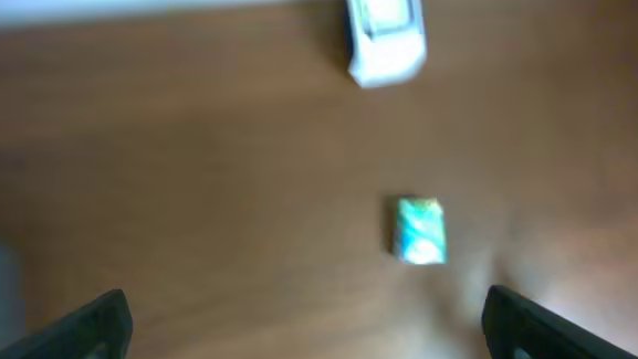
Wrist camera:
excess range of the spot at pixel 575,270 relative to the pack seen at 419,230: 72 millimetres
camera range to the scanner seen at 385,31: 444 millimetres
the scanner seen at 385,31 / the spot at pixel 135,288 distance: 426 millimetres
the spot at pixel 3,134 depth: 398 millimetres
